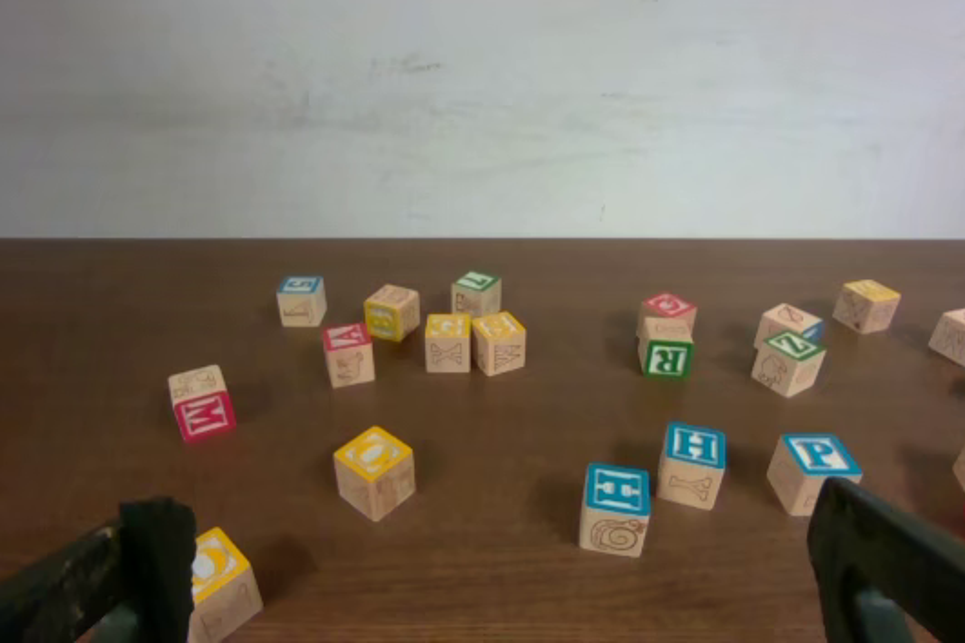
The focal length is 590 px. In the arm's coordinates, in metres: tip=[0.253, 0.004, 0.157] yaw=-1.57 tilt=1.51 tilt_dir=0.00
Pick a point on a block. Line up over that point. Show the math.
Block: at (615, 507)
Going straight down, the gripper lands: below the image
Offset right in the image ≈ 0.063 m
Offset up in the image ≈ 0.130 m
Image right, in the arm's axes = (cos(yaw), sin(yaw)) = (cos(-1.57), sin(-1.57)) = (0.001, -1.000)
Image up, in the arm's axes = (-sin(yaw), cos(yaw)) = (1.000, 0.001)
Move = offset right × image right + offset up × image up = 0.063 × (0.001, -1.000) + 0.130 × (1.000, 0.001) = (0.130, -0.063) m
Target = tip + move = (0.253, 0.004) + (0.130, -0.063) = (0.383, -0.059) m
Length of the move = √(0.130² + (-0.063)²) = 0.144 m
Lined up to begin with (within 0.02 m)? 0.144 ≥ 0.02, so no
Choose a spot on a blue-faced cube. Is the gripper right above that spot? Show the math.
Blue-faced cube: at (298, 289)
Going straight down, the gripper lands: below the image
Offset right in the image ≈ -0.144 m
Offset up in the image ≈ 0.344 m
Image right, in the arm's axes = (cos(yaw), sin(yaw)) = (cos(-1.57), sin(-1.57)) = (0.001, -1.000)
Image up, in the arm's axes = (-sin(yaw), cos(yaw)) = (1.000, 0.001)
Move = offset right × image right + offset up × image up = -0.144 × (0.001, -1.000) + 0.344 × (1.000, 0.001) = (0.344, 0.144) m
Target = tip + move = (0.253, 0.004) + (0.344, 0.144) = (0.597, 0.148) m
Length of the move = √(0.344² + 0.144²) = 0.373 m
Lined up (within 0.02 m)? 0.373 ≥ 0.02, so no
